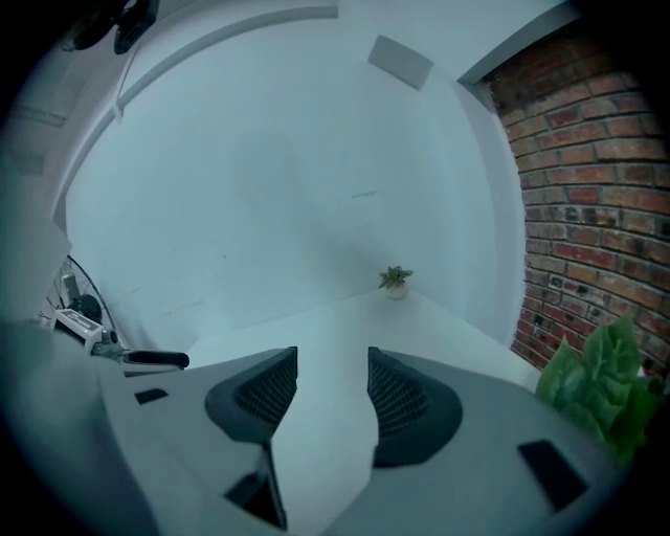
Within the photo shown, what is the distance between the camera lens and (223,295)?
45.1 cm

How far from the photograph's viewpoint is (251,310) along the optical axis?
1.557ft

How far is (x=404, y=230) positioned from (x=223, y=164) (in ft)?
1.973

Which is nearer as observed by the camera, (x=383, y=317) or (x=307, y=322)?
(x=383, y=317)

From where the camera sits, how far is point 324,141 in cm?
39.1

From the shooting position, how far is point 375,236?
47.2 cm

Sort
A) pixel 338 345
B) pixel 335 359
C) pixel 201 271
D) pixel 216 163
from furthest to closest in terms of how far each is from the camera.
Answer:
pixel 201 271
pixel 216 163
pixel 338 345
pixel 335 359

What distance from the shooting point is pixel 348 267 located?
1.590 ft

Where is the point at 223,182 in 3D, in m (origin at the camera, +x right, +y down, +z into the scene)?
(-0.334, -0.264, 0.378)

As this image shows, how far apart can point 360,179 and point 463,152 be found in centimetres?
35.2

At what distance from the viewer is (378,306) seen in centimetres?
41.3

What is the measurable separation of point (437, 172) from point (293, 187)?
486mm

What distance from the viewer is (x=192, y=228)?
0.390 meters

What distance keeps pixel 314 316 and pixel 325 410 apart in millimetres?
285

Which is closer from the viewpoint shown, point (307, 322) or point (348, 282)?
point (307, 322)

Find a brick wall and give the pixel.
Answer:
(586,190)

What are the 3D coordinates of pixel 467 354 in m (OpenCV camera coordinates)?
(0.208, 0.132, 0.189)

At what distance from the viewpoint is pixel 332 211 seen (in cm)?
44.4
